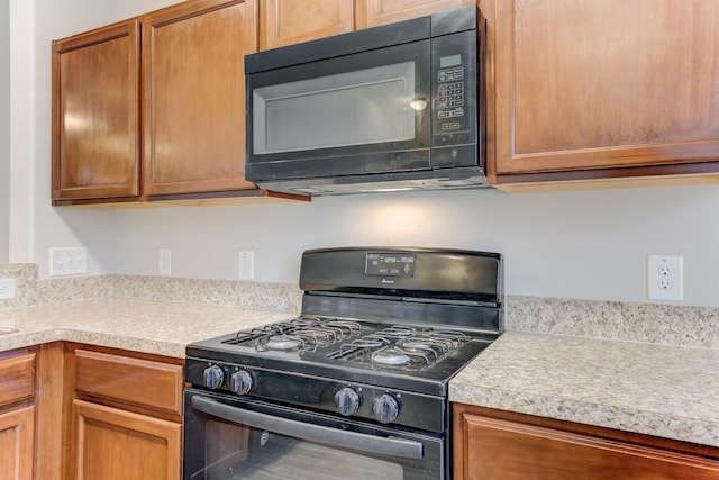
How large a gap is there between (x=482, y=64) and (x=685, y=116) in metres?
0.48

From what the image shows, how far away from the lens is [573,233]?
1.42 m

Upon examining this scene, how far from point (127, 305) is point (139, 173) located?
60 cm

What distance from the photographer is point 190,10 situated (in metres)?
1.71

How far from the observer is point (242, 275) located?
6.54 ft

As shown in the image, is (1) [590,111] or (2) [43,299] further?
(2) [43,299]

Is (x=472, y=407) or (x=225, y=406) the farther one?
(x=225, y=406)

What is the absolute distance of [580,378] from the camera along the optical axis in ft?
3.29

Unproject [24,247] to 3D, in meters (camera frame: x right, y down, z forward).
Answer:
(-1.42, 0.03, 2.02)

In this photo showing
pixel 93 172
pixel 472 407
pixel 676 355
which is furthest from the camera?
pixel 93 172

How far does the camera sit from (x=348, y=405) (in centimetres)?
105

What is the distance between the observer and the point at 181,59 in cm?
174

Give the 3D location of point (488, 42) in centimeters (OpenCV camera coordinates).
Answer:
(34, -52, 125)

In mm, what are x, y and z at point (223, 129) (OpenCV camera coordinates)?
(-475, -383, 1655)

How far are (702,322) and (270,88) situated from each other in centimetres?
140

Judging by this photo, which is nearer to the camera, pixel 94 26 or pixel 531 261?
pixel 531 261

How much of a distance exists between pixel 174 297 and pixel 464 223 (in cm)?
135

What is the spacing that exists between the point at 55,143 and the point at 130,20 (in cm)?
64

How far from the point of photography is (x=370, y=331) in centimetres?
152

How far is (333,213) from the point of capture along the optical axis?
1.81 m

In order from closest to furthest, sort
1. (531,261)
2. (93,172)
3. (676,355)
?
(676,355) → (531,261) → (93,172)

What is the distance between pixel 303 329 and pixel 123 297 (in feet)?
4.13

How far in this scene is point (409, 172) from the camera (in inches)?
51.0
